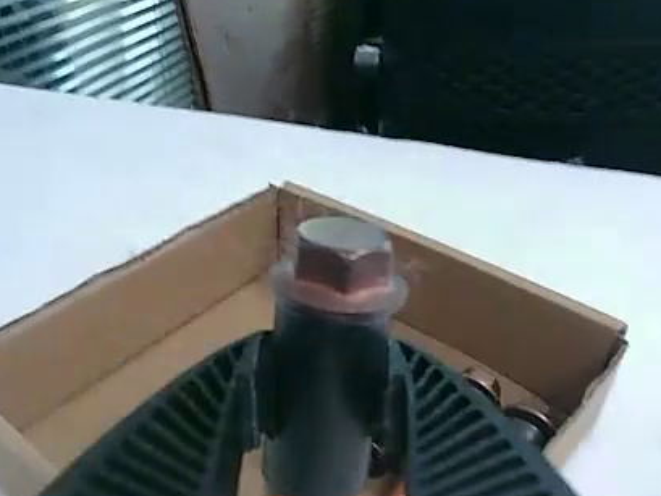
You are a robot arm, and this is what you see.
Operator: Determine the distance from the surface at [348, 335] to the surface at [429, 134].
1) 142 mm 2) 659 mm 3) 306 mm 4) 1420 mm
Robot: 2)
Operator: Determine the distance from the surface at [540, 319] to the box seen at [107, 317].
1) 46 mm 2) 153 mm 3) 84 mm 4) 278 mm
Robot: 2)
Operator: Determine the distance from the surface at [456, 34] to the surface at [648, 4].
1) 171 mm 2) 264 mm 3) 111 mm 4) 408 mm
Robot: 1)
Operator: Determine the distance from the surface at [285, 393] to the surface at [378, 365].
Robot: 16 mm
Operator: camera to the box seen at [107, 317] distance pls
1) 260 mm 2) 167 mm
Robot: 1)
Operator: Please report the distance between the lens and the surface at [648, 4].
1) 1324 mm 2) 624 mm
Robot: 2)
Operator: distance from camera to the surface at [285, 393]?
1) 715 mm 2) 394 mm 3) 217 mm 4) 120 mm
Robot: 4)
